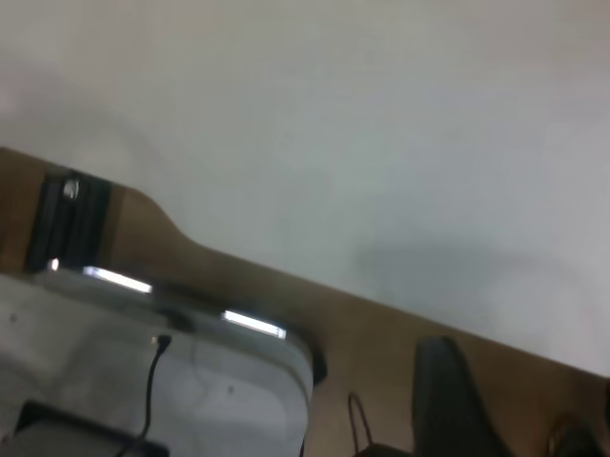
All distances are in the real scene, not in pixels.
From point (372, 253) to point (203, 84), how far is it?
178 mm

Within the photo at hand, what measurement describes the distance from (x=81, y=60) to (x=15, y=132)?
75 mm

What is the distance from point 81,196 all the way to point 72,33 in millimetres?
122

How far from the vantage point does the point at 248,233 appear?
0.433 meters

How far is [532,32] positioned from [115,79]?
30.5cm

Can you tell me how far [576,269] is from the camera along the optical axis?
0.418 meters

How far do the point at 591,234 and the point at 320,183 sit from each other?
19.6 centimetres

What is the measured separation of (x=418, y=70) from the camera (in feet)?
1.387

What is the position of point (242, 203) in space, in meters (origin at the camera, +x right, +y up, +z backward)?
(-0.043, 0.023, -0.433)

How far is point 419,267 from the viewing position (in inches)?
16.70

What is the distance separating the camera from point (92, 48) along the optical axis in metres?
0.439

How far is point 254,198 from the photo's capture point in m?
0.432

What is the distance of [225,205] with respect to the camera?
434 mm

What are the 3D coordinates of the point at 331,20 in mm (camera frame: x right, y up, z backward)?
(23, 156, -426)

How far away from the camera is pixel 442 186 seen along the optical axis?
423mm

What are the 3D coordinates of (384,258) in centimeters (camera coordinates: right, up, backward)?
(6.2, -1.8, -42.6)

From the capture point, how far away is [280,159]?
1.413 feet

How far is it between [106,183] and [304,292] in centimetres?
17.2
